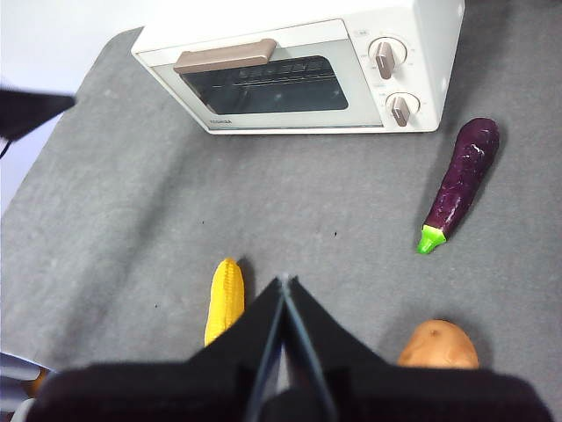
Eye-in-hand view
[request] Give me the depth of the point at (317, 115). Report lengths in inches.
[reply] 21in
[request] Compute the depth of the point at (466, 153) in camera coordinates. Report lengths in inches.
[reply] 17in
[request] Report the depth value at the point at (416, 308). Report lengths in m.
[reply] 0.41m
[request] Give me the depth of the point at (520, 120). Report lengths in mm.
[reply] 463mm
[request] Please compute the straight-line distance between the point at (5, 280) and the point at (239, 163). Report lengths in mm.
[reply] 510mm
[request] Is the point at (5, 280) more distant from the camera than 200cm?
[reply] No
